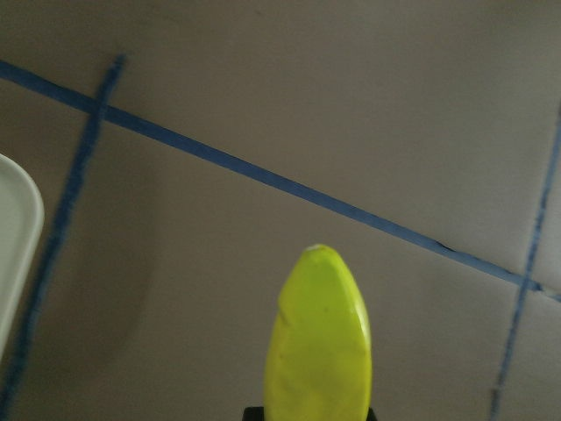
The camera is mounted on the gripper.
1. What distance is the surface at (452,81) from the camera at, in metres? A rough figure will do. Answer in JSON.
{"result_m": 0.34}
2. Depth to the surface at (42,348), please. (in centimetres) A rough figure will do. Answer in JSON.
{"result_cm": 25}
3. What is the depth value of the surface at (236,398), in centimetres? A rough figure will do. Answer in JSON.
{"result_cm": 29}
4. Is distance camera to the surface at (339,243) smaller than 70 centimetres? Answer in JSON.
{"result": true}
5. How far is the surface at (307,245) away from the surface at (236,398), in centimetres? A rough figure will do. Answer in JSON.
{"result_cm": 12}
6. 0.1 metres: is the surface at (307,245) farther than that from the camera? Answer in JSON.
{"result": true}
